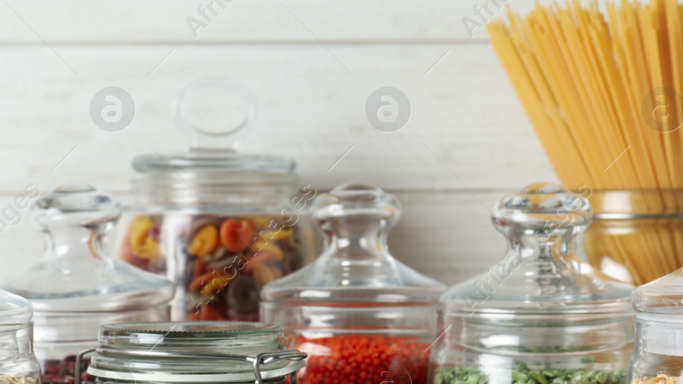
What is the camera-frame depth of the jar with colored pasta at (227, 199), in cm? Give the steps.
Edge pixels: (215, 79), (216, 320)
Actual size across the line of sight ≈ 12.3 cm
Size in the image = sqrt((216 - 215)^2 + (320 - 79)^2) = 241 px
Focal length ≈ 2550 px
Distance = focal length * actual size / size in the image = 2550 * 12.3 / 241 = 130.1 cm
